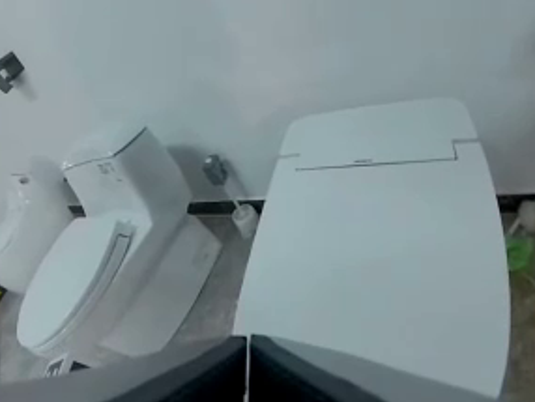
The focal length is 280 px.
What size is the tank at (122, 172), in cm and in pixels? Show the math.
Actual span: about 29.0 cm
Edges: (101, 130), (143, 214)
Span in the image = sqrt((143 - 101)^2 + (214 - 130)^2) = 94 px
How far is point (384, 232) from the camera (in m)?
0.405
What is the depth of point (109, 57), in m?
0.857
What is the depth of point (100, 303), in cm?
69.5
